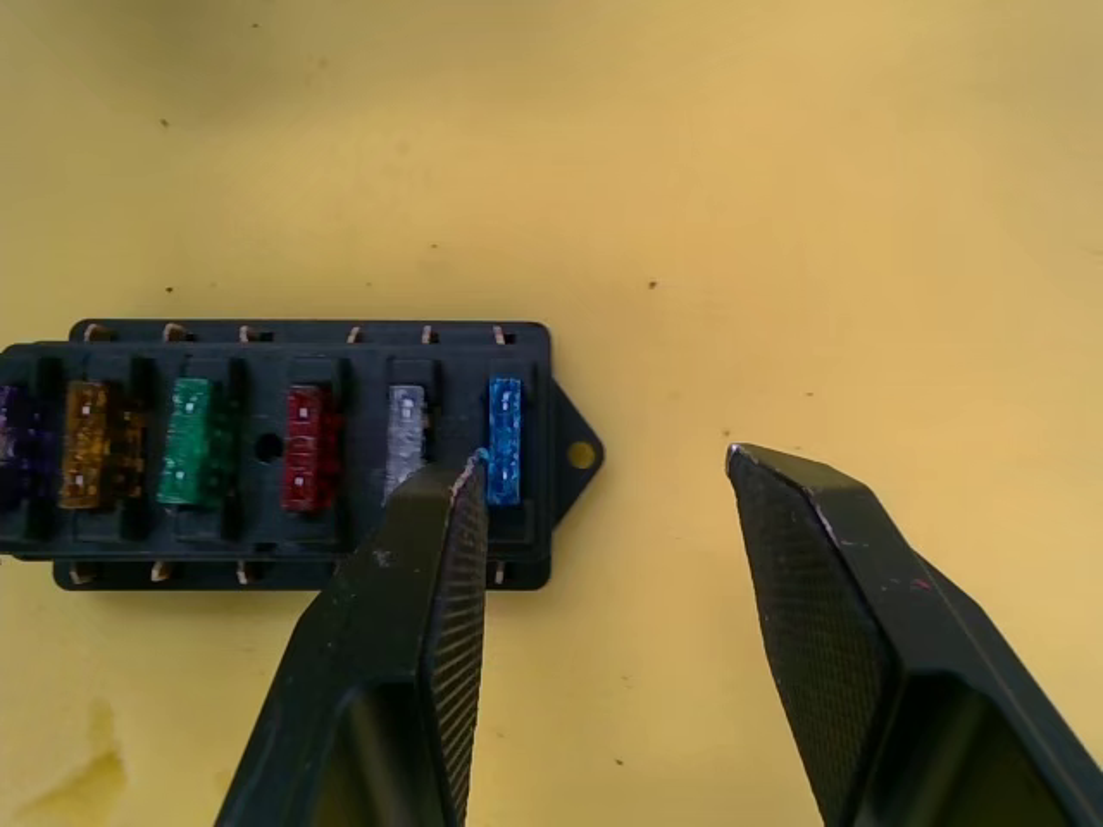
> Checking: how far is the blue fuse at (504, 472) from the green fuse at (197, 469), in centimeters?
5.4 cm
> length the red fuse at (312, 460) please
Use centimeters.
2.2 cm
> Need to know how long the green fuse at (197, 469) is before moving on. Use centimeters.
2.2 cm
